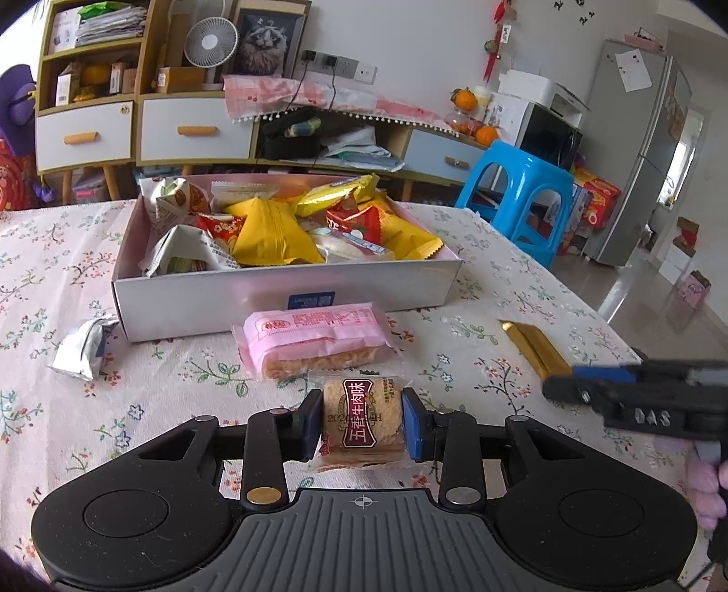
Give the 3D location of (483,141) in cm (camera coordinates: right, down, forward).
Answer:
(51.4, -74.8, 127.7)

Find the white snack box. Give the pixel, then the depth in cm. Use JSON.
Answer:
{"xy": [282, 292], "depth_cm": 20.3}

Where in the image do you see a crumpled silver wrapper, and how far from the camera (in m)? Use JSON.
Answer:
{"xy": [84, 351], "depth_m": 0.146}

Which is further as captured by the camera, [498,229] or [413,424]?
[498,229]

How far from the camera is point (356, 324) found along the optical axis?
196 mm

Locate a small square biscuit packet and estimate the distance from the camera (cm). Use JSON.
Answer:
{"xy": [362, 410], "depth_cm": 13.0}

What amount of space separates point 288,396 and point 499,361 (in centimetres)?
16.1

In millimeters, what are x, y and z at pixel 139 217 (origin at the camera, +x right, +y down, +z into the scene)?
(-184, -78, 224)

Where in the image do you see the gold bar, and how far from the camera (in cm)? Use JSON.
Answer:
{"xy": [533, 346], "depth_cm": 25.9}

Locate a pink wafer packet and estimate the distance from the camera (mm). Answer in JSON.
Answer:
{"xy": [314, 339], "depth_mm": 180}

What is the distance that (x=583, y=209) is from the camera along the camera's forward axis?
4.783ft

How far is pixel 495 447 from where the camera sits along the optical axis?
89 millimetres

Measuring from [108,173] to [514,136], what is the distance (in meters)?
1.545

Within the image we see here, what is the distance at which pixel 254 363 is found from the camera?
0.569ft

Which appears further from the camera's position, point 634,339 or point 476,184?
point 634,339

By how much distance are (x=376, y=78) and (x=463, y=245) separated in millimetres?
1132

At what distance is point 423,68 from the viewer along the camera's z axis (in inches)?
45.58

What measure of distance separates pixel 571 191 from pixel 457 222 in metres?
0.853

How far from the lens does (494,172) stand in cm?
129.6

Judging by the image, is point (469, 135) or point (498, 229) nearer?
point (498, 229)

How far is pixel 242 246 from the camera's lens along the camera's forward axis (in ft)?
0.721

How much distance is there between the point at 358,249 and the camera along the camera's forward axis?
0.238 metres
